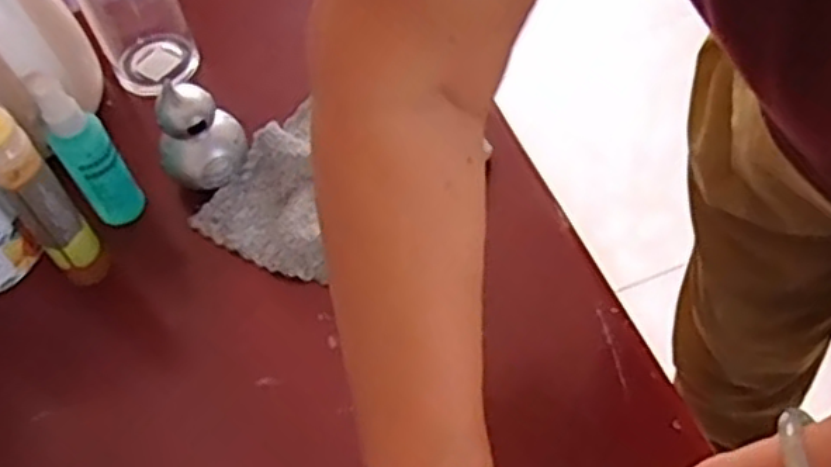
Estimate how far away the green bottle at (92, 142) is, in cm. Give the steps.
Opposite edges: (35, 75), (133, 223)
Real span ≈ 12.0 cm
Apparent span = √((133 - 35)² + (223 - 75)²) = 178 px
Focal length ≈ 860 px
Depth = focal length × real span / apparent span = 860 × 12.0 / 178 = 58.0 cm
